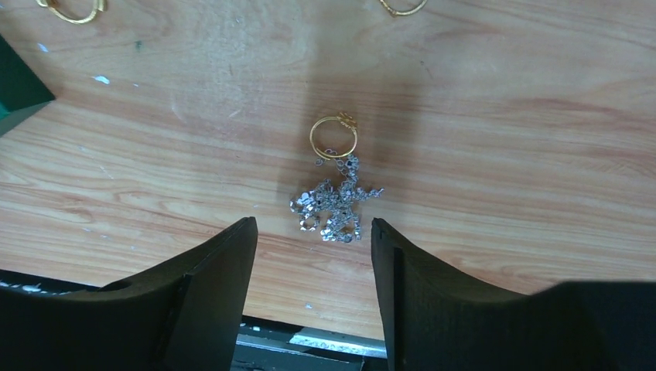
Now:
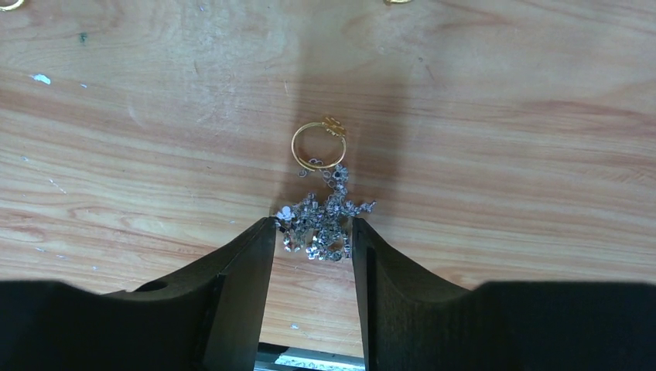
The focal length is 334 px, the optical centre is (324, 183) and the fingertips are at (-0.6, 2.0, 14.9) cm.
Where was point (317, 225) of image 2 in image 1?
[331, 208]
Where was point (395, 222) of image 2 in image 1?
[400, 207]
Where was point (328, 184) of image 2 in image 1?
[341, 172]
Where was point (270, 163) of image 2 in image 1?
[290, 153]
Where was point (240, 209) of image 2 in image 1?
[263, 194]
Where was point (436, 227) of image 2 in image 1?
[437, 212]
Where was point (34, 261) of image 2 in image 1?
[81, 240]
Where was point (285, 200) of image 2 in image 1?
[303, 186]
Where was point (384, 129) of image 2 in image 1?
[390, 123]
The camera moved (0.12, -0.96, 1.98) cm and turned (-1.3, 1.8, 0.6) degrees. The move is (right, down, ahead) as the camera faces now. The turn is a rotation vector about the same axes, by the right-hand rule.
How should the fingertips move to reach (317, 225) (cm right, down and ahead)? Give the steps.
Same point in image 1: (331, 208)
Lens distortion: small
Without the rotation = (331, 208) rotated by (1.3, -1.8, -0.6) degrees = (321, 200)
Disparity in y = 200 - 225 = -25 px
Pixels from centre = 200 - 183 = 17 px
Depth = (focal length × move down - pixels from centre × move ahead) / disparity = (334 × (-0.96) - 17 × 1.98) / (-25) = (-320.64 - 33.66) / (-25) = -354.3 / (-25) = 14.2 cm
Right of the camera = (x - centre x) × depth / focal length = (317 - 324) × 14.2 / 334 = -0.3 cm
Down from the camera = (y - centre y) × depth / focal length = (225 - 183) × 14.2 / 334 = 1.8 cm
From the fingertips = (right, down, depth) - fingertips = (-0.3, 1.8, 14.2) - (-0.6, 2.0, 14.9) = (0.3, -0.2, -0.7) cm
Is that point where the fingertips would close? yes
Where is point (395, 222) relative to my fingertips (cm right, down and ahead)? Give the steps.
Same point in image 1: (400, 207)
Lens distortion: small
Without the rotation = (400, 207) rotated by (1.3, -1.8, -0.6) degrees = (389, 199)
Disparity in y = 199 - 222 = -23 px
Pixels from centre = 199 - 183 = 16 px
Depth = (focal length × move down - pixels from centre × move ahead) / disparity = (334 × (-0.96) - 16 × 1.98) / (-23) = (-320.64 - 31.68) / (-23) = -352.32 / (-23) = 15.3 cm
Right of the camera = (x - centre x) × depth / focal length = (395 - 324) × 15.3 / 334 = 3.3 cm
Down from the camera = (y - centre y) × depth / focal length = (222 - 183) × 15.3 / 334 = 1.8 cm
From the fingertips = (right, down, depth) - fingertips = (3.3, 1.8, 15.3) - (-0.6, 2.0, 14.9) = (3.9, -0.2, 0.4) cm
Is that point where the fingertips would close? maybe
